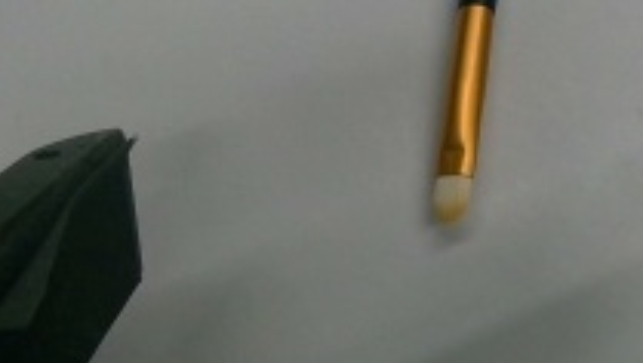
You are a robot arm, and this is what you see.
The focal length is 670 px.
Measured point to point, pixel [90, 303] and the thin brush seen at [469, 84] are 3 inches apart.
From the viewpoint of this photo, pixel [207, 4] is 5 inches away.
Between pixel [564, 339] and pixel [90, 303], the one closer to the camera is pixel [90, 303].
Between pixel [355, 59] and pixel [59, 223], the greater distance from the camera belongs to pixel [355, 59].
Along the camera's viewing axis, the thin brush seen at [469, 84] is 5 inches out.
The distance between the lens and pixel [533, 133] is 5 inches.
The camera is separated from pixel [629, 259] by 5 inches.
